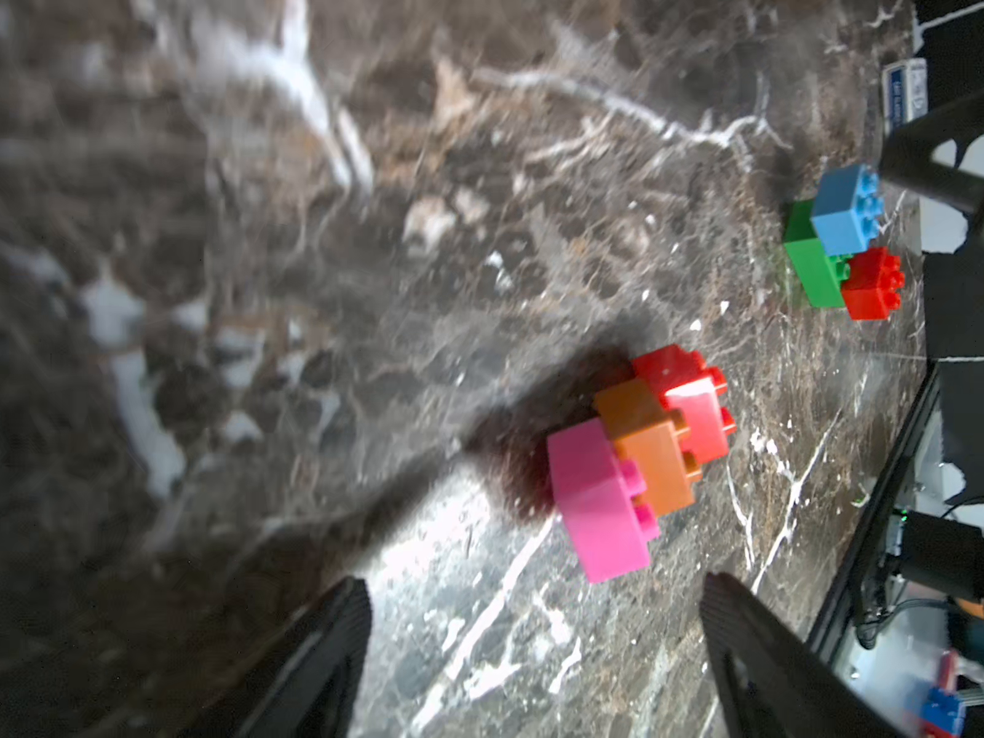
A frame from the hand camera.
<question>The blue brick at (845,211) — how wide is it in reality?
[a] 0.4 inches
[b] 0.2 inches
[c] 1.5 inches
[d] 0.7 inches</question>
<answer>c</answer>
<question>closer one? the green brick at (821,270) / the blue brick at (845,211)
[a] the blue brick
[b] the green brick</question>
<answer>a</answer>
